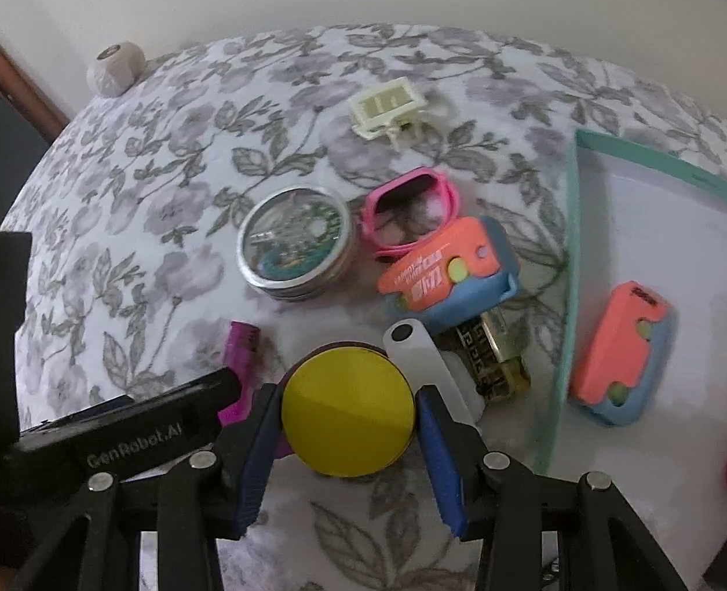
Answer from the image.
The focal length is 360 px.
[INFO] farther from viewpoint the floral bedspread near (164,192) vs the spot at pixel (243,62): The spot at pixel (243,62)
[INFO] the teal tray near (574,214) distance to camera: 6.4 in
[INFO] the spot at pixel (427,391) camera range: 4.3 in
